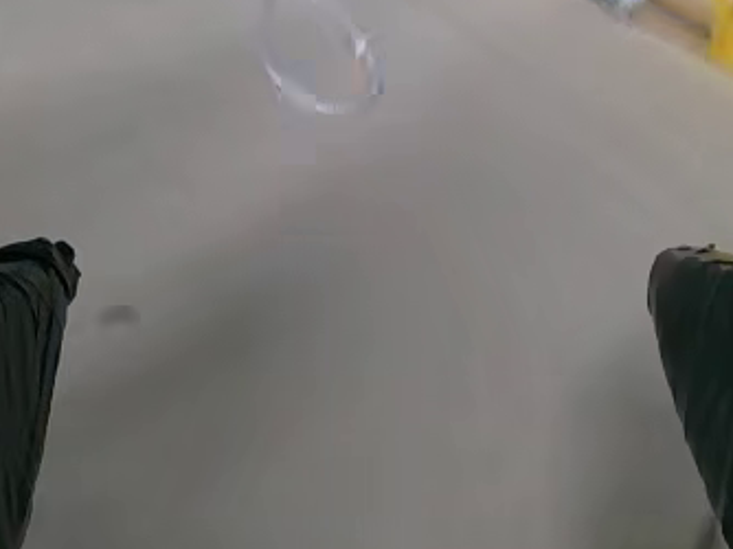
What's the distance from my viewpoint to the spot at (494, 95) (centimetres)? Depth: 33.4 cm.
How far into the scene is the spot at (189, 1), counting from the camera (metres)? It's 0.302 m away.
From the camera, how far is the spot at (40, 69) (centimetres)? Approximately 25.3 cm.
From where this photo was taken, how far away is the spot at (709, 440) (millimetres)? 95 mm, roughly.
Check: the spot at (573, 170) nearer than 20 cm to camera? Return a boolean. False
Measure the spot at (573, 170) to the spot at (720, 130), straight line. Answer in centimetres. About 9.9 cm.
